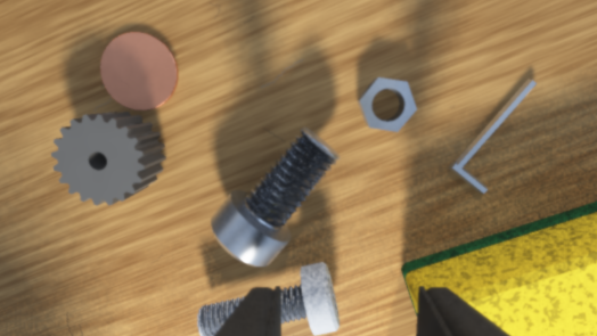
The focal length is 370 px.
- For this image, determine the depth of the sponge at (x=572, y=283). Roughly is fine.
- 10cm
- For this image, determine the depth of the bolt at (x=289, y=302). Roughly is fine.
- 13cm
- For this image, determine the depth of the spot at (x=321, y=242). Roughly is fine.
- 14cm
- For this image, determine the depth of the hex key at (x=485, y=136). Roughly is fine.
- 12cm
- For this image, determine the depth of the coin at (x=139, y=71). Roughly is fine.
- 13cm
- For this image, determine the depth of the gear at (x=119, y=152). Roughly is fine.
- 12cm
